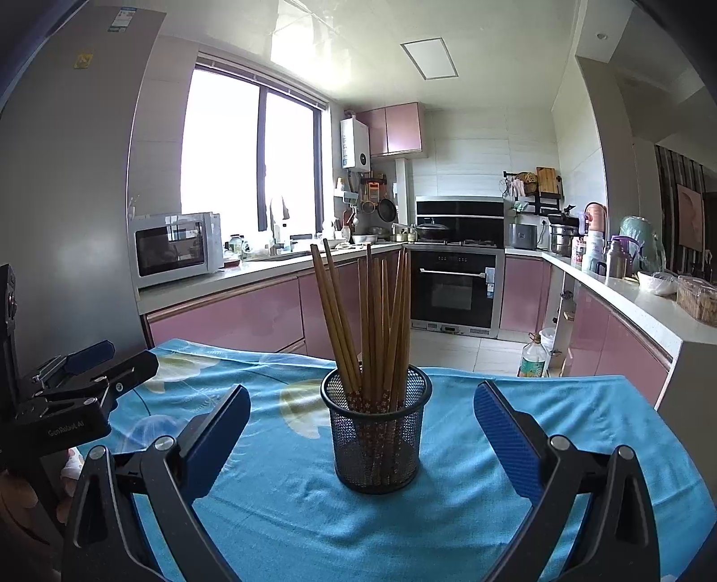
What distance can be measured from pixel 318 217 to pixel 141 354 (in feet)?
8.208

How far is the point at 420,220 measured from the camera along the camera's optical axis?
2668mm

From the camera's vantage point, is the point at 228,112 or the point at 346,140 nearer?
the point at 228,112

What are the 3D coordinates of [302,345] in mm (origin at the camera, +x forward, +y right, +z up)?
(1328, -282, -176)

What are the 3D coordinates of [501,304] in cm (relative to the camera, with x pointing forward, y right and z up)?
(210.4, 119.2, 4.9)

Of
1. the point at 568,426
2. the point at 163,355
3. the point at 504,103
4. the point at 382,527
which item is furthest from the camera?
the point at 504,103

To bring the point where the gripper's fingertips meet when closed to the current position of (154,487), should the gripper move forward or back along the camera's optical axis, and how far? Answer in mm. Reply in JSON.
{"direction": "back", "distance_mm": 86}

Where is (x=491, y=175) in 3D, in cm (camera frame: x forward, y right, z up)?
(229.3, 132.0, 135.1)

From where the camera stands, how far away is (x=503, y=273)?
202.4cm

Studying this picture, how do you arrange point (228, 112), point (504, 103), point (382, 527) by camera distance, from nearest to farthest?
point (382, 527)
point (228, 112)
point (504, 103)

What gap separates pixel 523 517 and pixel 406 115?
3020 mm

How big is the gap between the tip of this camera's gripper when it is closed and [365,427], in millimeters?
73

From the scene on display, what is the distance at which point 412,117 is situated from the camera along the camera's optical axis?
7.335 ft

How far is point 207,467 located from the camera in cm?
6.7

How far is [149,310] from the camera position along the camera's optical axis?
64.4cm

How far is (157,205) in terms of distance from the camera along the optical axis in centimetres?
102.3

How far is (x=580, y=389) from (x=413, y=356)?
1753mm

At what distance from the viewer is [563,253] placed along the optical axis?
5.061 ft

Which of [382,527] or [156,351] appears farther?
[156,351]

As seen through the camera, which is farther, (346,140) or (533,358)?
(346,140)

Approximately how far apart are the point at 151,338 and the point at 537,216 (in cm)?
297.2

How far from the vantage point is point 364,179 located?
2.692 m

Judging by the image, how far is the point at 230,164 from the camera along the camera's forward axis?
149.8 cm

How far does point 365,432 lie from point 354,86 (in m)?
2.695

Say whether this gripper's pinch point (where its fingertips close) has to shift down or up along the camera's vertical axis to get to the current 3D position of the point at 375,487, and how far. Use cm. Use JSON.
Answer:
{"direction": "down", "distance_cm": 11.8}

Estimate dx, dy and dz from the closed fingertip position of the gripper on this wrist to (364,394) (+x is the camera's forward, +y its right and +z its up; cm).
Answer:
(10.9, 0.3, -3.9)

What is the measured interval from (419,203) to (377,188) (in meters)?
0.474
